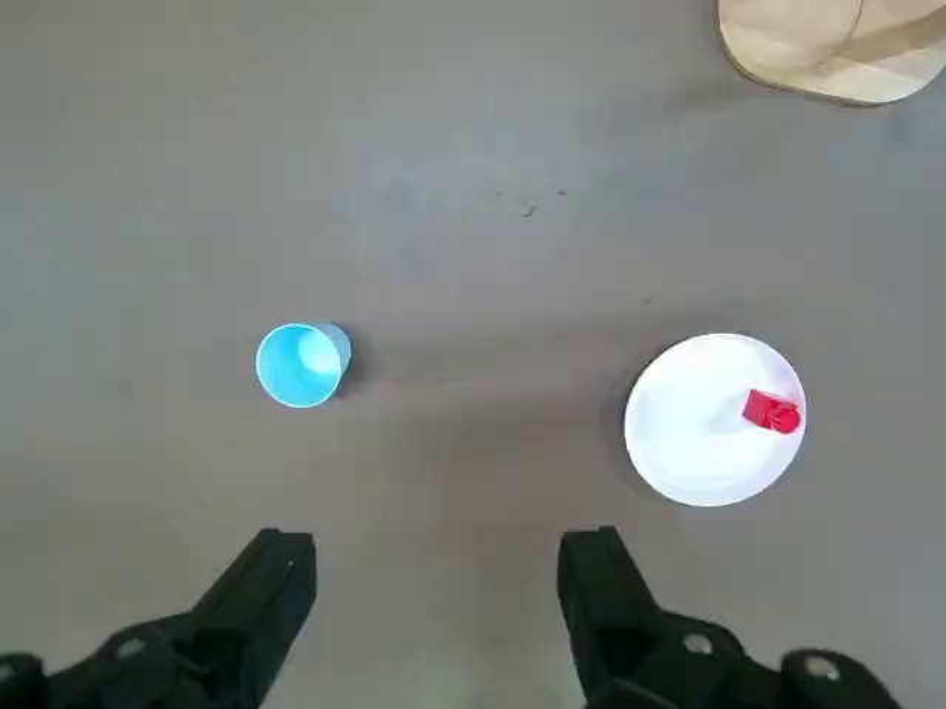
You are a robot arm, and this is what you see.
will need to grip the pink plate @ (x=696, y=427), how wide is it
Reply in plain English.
About 7.1in, judging by the image.

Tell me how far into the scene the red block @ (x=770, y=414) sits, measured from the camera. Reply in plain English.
The camera is 22.4in from the red block @ (x=770, y=414).

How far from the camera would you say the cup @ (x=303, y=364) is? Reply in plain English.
That's 22.3in.

